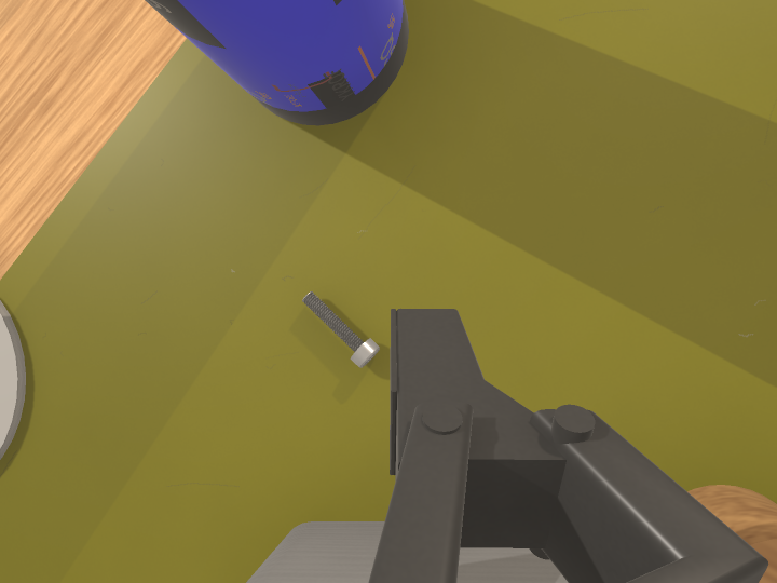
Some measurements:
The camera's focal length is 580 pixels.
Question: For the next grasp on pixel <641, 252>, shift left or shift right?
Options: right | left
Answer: right

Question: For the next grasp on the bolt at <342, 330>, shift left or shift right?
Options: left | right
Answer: right

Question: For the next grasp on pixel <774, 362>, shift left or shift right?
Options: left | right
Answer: right

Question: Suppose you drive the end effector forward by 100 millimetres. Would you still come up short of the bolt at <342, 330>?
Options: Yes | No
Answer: No

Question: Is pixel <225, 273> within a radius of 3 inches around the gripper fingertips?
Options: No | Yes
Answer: No

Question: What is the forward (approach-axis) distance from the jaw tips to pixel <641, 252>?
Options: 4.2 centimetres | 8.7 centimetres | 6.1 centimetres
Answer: 8.7 centimetres

